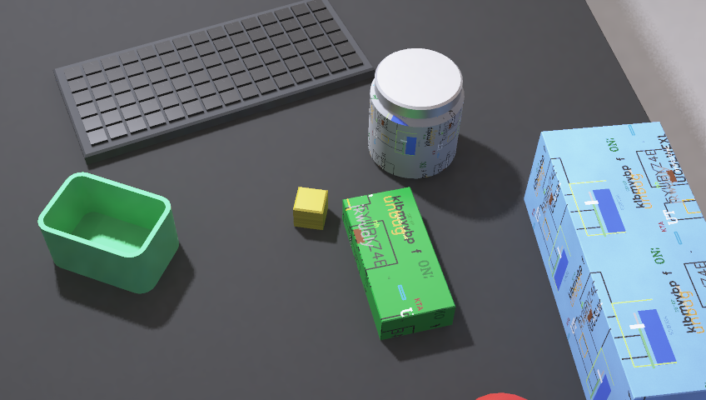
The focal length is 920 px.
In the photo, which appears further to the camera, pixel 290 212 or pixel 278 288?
pixel 290 212

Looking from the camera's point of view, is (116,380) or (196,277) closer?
(116,380)

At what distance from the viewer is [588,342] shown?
710mm

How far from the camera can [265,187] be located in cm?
85.7

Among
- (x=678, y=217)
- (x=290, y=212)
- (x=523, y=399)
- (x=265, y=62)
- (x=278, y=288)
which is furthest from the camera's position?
(x=265, y=62)

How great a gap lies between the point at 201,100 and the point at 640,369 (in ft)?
1.609

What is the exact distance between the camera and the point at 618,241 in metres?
0.710

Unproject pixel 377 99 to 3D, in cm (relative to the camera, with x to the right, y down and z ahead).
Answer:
(2.2, -8.9, 82.0)

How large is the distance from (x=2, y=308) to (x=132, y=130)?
0.681 ft

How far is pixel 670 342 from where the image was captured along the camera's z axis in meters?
0.655

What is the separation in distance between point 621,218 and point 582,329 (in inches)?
3.64

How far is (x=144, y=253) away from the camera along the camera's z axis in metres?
0.747

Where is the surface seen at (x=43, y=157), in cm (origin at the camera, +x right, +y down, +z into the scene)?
(-29.5, -4.0, 87.5)

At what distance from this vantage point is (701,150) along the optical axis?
6.910 feet

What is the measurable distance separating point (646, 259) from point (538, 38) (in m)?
0.368

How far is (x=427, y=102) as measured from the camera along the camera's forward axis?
79.6cm

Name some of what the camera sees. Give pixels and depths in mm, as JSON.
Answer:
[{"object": "bin", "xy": [111, 227], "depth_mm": 822}, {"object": "jar", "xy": [415, 112], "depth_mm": 796}, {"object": "block", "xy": [310, 208], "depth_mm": 808}, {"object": "box", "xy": [397, 263], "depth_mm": 770}]

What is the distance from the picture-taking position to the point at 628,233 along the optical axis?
71.4 centimetres
